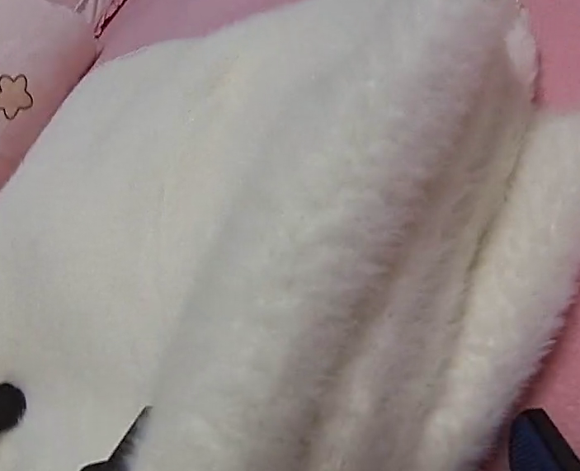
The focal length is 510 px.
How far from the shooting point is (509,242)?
10.9 cm

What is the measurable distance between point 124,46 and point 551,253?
645 mm

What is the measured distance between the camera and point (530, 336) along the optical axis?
0.100m

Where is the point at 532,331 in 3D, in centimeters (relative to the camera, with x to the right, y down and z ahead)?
(5.3, 2.0, 10.0)

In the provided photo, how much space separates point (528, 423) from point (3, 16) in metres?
0.740

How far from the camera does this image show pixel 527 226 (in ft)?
0.358

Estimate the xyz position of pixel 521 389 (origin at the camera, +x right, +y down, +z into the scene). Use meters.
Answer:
(0.054, 0.036, 0.106)

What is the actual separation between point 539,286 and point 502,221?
1.8 cm

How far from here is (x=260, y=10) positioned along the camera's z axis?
37.2 centimetres

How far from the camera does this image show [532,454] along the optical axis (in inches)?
3.37

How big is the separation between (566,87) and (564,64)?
0.50 inches

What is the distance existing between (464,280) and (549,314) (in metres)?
0.021

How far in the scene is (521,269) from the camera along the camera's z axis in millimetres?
105

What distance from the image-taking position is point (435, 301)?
102mm

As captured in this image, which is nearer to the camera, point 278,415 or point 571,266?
point 278,415

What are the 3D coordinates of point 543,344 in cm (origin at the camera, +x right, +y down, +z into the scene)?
(5.6, 2.4, 10.1)

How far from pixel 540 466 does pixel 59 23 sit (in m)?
0.746

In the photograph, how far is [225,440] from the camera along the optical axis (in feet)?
0.262

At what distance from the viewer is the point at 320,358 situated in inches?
3.47
